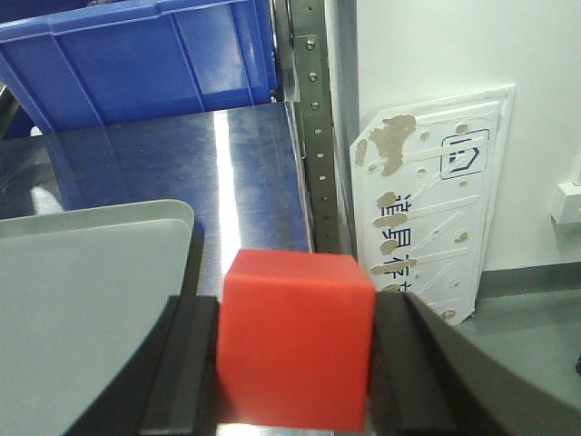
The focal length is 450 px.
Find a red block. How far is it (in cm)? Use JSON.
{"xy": [299, 337], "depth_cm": 9.4}
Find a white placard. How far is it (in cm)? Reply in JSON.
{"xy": [427, 209], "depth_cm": 97.4}
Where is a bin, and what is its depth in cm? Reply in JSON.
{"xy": [137, 64], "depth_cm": 55.4}
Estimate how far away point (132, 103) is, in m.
0.59
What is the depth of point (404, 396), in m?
0.08
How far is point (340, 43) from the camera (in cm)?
85.5
